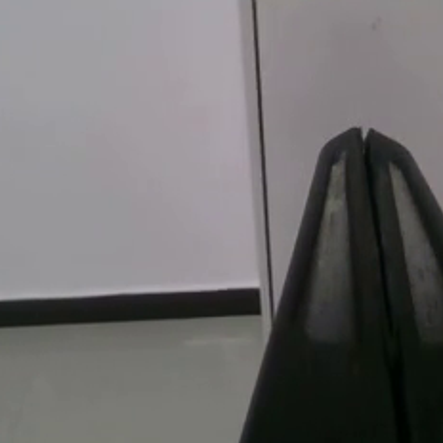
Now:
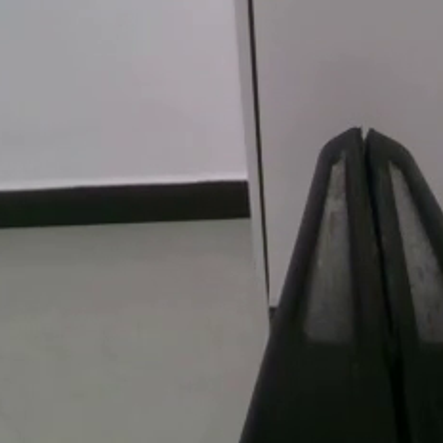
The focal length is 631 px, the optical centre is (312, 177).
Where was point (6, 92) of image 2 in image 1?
[63, 229]
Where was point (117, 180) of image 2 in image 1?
[151, 288]
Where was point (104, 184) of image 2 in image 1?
[140, 291]
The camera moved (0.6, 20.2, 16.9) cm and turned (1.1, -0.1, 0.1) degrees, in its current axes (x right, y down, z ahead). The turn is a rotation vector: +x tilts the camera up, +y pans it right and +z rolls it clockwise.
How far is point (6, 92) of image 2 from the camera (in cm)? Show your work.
Same point in image 1: (63, 229)
Lens distortion: small
Corrected for the turn = (63, 229) rotated by (-1.1, 0.1, -0.1) degrees = (64, 242)
Shift in y = 242 − 92 = 150 px
Pixels from centre = 242 − 177 = 65 px
Depth = (focal length × move down − pixels from centre × move ahead) / shift = (631 × 20.2 − 65 × 16.9) / 150 = (12746.2 − 1098.5) / 150 = 11647.7 / 150 = 77.7 cm
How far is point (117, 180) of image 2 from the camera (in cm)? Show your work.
Same point in image 1: (151, 288)
Lens distortion: small
Corrected for the turn = (151, 288) rotated by (-1.1, 0.1, -0.1) degrees = (152, 301)
Shift in y = 301 − 180 = 121 px
Pixels from centre = 301 − 177 = 124 px
Depth = (focal length × move down − pixels from centre × move ahead) / shift = (631 × 20.2 − 124 × 16.9) / 121 = (12746.2 − 2095.6) / 121 = 10650.6 / 121 = 88.0 cm
